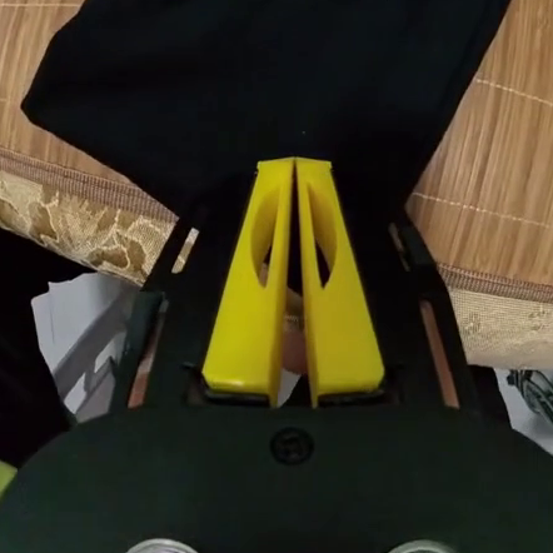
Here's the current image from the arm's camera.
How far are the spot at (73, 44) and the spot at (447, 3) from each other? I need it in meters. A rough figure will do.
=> Estimated: 0.21m.
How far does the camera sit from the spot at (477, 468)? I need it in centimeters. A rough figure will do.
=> Looks like 5cm.
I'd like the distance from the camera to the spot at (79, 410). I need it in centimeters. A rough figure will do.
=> Roughly 92cm.
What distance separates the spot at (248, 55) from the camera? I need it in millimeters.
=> Estimated at 155mm.
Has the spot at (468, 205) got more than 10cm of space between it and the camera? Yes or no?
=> yes
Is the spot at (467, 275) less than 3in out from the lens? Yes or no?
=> no
